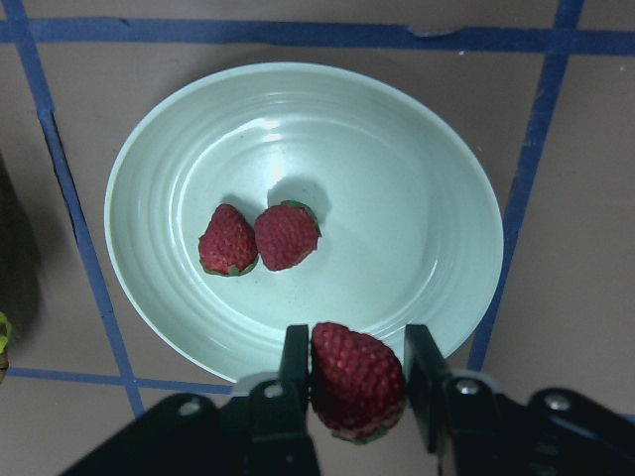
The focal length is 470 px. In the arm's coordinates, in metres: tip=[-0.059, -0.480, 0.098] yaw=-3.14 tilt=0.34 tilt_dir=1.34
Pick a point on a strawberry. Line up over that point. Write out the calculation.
Strawberry: at (358, 386)
Spot straight below the gripper: (358, 349)
Offset right in the picture: about 0.001 m
Offset up in the picture: about 0.014 m, ignoring height (the point only appears below the landing spot because of the viewpoint)
Picture right, in the arm's axes = (cos(yaw), sin(yaw)) = (cos(-3.14), sin(-3.14)) = (-1.000, -0.002)
Picture up, in the arm's axes = (-sin(yaw), cos(yaw)) = (0.002, -1.000)
Move = offset right * picture right + offset up * picture up = 0.001 * (-1.000, -0.002) + 0.014 * (0.002, -1.000) = (-0.001, -0.014) m
Goal = tip + move = (-0.059, -0.480) + (-0.001, -0.014) = (-0.060, -0.494) m
Distance to move = sqrt((-0.001)^2 + (-0.014)^2) = 0.014 m
Already lined up (within 0.02 m)? 0.014 < 0.02, so yes
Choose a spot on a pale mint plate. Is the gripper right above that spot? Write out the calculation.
Pale mint plate: at (256, 136)
Spot straight below the gripper: (358, 349)
Offset right in the picture: about -0.051 m
Offset up in the picture: about 0.046 m
Picture right, in the arm's axes = (cos(yaw), sin(yaw)) = (cos(-3.14), sin(-3.14)) = (-1.000, -0.002)
Picture up, in the arm's axes = (-sin(yaw), cos(yaw)) = (0.002, -1.000)
Move = offset right * picture right + offset up * picture up = -0.051 * (-1.000, -0.002) + 0.046 * (0.002, -1.000) = (0.051, -0.046) m
Goal = tip + move = (-0.059, -0.480) + (0.051, -0.046) = (-0.008, -0.526) m
Distance to move = sqrt(0.051^2 + (-0.046)^2) = 0.069 m
Lined up (within 0.02 m)? 0.069 >= 0.02, so no
